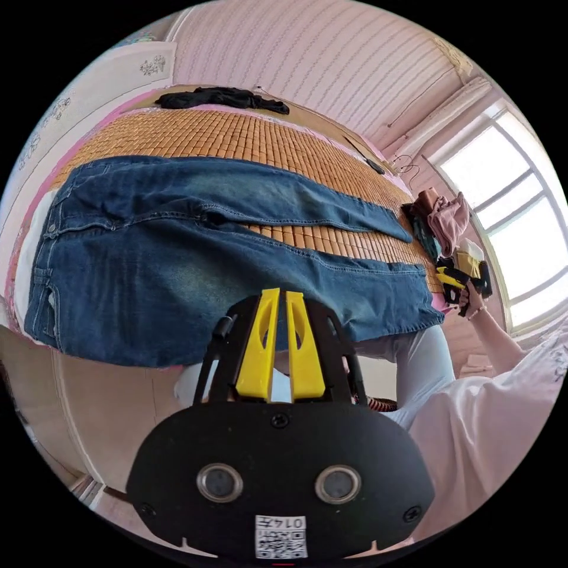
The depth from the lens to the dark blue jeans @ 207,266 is 21.7 centimeters.
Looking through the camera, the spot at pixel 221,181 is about 29.0 centimeters away.
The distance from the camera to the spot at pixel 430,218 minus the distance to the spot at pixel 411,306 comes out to 10.8 centimeters.
